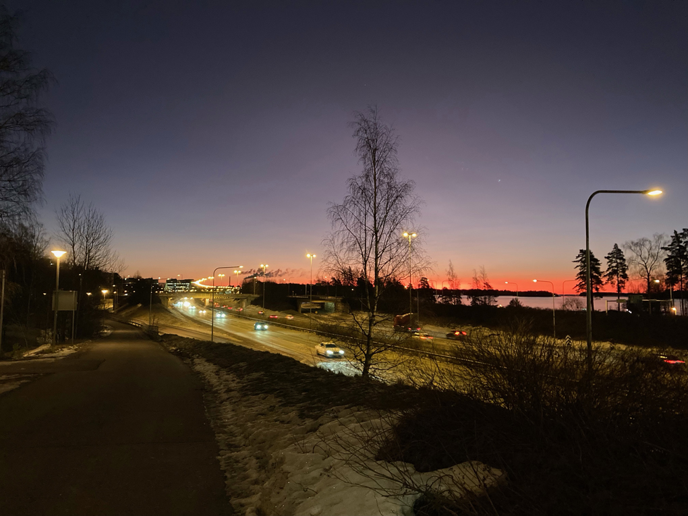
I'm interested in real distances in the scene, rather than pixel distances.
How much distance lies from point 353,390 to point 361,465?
428 cm

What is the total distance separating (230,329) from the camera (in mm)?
57812

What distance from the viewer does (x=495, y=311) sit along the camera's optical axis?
64750 millimetres

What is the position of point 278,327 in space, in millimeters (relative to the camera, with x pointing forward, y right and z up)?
(57719, -8835, -9333)

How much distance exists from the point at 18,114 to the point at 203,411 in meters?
11.7

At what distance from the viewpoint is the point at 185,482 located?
19.3 feet

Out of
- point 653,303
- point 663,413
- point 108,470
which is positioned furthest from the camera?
point 653,303

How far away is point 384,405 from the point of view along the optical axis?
23.7 feet

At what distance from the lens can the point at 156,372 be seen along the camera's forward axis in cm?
1717

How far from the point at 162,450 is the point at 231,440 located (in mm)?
1268

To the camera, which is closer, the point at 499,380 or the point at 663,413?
the point at 663,413

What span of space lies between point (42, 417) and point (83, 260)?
2894 centimetres

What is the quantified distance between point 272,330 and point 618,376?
53.3 m

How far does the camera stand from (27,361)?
20062 mm

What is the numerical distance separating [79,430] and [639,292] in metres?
85.9

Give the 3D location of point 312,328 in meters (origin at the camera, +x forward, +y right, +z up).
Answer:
(45.69, -3.34, -7.53)

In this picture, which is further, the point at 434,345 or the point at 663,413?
the point at 434,345

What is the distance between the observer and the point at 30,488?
546 centimetres

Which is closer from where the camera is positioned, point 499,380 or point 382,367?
point 499,380

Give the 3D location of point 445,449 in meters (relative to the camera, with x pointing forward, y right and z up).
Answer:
(4.50, 1.06, -2.00)

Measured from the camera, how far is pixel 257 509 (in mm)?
5094

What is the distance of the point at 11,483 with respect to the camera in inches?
219

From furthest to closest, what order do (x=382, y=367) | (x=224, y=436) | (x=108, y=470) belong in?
(x=382, y=367)
(x=224, y=436)
(x=108, y=470)
